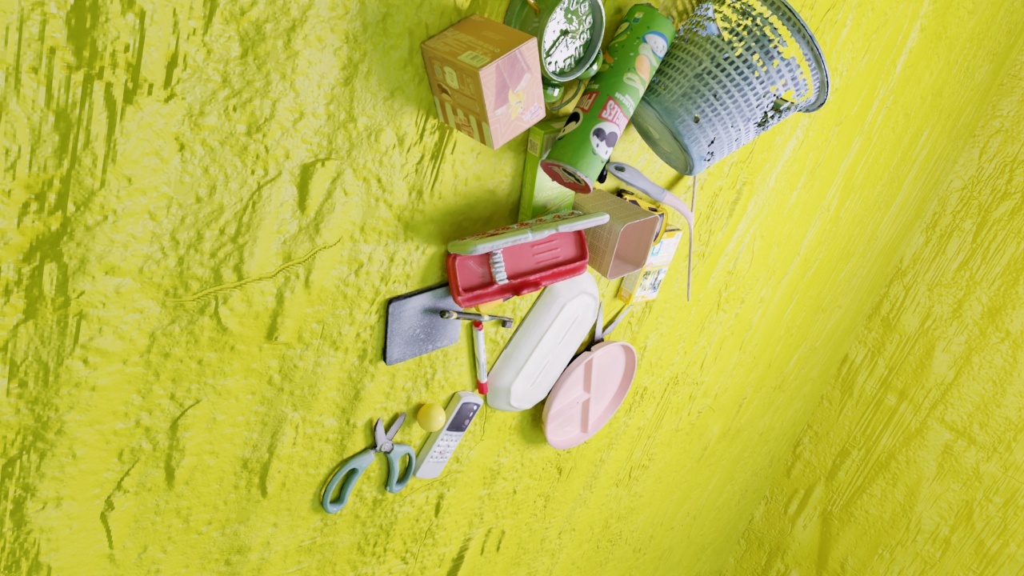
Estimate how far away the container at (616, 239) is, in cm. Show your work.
Edge pixels: (609, 192), (609, 279)
Real span parallel to the image plane ~ 12.4 cm
Span in pixels = 279 - 192 = 87 px
Focal length ~ 730 px
Depth = focal length * real span / span in pixels = 730 * 12.4 / 87 = 104.0 cm
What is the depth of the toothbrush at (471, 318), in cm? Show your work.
Edge pixels: (439, 312), (513, 323)
Real span parallel to the image plane ~ 10.1 cm
Span in pixels = sqrt((513 - 439)**2 + (323 - 312)**2) = 75 px
Depth = focal length * real span / span in pixels = 730 * 10.1 / 75 = 98.3 cm
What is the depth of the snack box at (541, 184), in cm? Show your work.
Edge pixels: (556, 117), (545, 215)
Real span parallel to the image plane ~ 12.9 cm
Span in pixels = sqrt((556 - 545)**2 + (215 - 117)**2) = 99 px
Depth = focal length * real span / span in pixels = 730 * 12.9 / 99 = 95.1 cm
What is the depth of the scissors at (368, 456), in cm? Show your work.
Edge pixels: (405, 414), (325, 512)
Real span parallel to the image plane ~ 17.8 cm
Span in pixels = sqrt((405 - 325)**2 + (512 - 414)**2) = 127 px
Depth = focal length * real span / span in pixels = 730 * 17.8 / 127 = 102.3 cm
